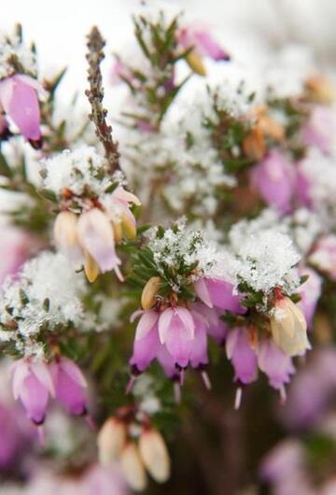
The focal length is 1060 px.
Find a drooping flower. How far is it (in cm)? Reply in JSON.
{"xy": [90, 209], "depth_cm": 10.1}
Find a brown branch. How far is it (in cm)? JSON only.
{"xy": [98, 97], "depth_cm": 9.9}
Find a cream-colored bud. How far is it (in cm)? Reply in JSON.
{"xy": [289, 328], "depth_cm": 10.5}
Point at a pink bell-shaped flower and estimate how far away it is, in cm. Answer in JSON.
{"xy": [33, 388], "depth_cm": 11.1}
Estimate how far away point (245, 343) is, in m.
0.112
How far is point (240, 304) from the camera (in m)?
0.108
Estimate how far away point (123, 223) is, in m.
0.103
